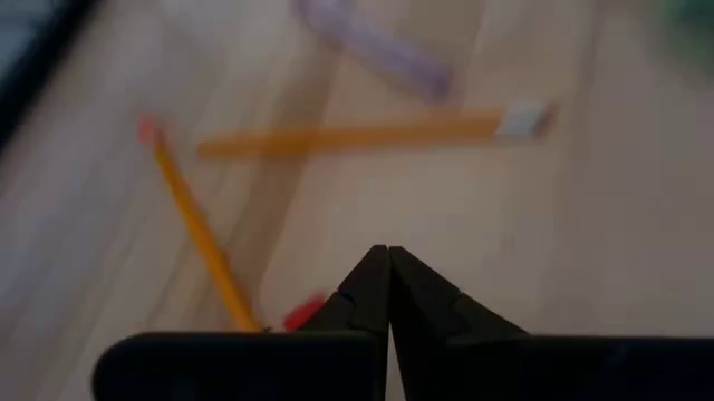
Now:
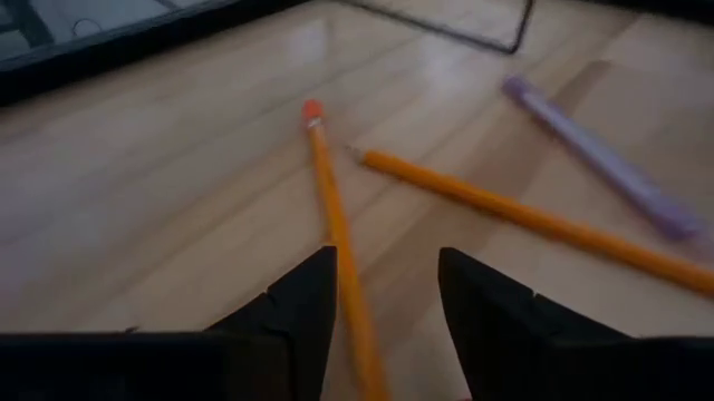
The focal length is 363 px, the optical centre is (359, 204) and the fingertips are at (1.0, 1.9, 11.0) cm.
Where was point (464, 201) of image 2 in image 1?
[279, 150]
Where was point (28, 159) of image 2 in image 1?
out of view
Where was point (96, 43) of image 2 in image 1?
out of view
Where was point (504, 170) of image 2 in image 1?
[305, 102]
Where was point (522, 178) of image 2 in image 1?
[319, 102]
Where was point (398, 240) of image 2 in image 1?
[242, 209]
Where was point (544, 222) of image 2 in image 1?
[334, 139]
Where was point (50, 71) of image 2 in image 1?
out of view
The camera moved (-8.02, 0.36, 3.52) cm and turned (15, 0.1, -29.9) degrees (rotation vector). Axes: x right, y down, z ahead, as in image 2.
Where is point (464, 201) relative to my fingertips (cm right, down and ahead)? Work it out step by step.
Match in image 1: (279, 150)
Lens distortion: small
With the camera's turn undone = (279, 150) rotated by (-15, -0.1, 29.9) degrees = (293, 209)
Disparity in x = 293 - 464 = -171 px
Pixels from centre = 293 - 359 = -66 px
Depth = (focal length × move right - pixels from centre × move ahead) / disparity = (363 × (-8.02) - (-66) × 3.52) / (-171) = (-2911.26 - (-232.32)) / (-171) = -2678.94 / (-171) = 15.7 cm
Right of the camera = (x - centre x) × depth / focal length = (464 - 359) × 15.7 / 363 = 4.5 cm
Down from the camera = (y - centre y) × depth / focal length = (201 - 204) × 15.7 / 363 = -0.1 cm
Offset = (right, down, depth) - fingertips = (4.5, -0.1, 15.7) - (1.0, 1.9, 11.0) = (3.5, -2.0, 4.7) cm
Between the fingers? no
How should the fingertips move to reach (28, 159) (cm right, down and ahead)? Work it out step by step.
Match in image 1: out of view, so can't triangulate
Estimated depth ≈ 17.6 cm
Right of the camera ≈ -16.3 cm
Down from the camera ≈ -2.2 cm
Offset = (right, down, depth) - fingertips = (-16.3, -2.2, 17.6) - (1.0, 1.9, 11.0) = (-17.3, -4.1, 6.6) cm
Between the fingers? no
